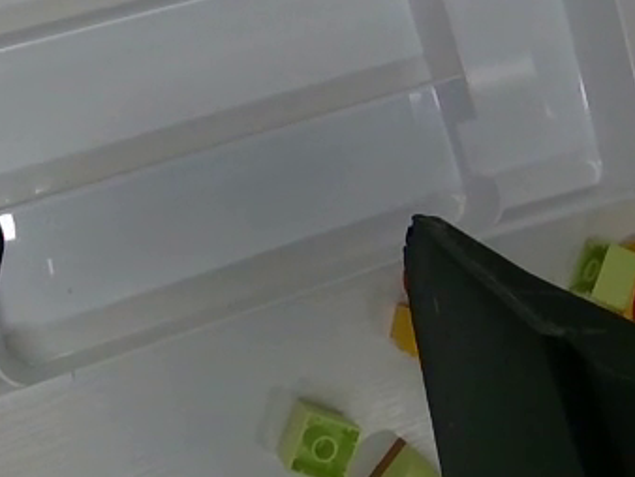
- gripper right or left of the light green lego at <318, 447>?
- Left
- Quick check: if the gripper pushes 0.016 m straight ahead, do the fingertips go beyond the light green lego at <318, 447>? True or false?
- False
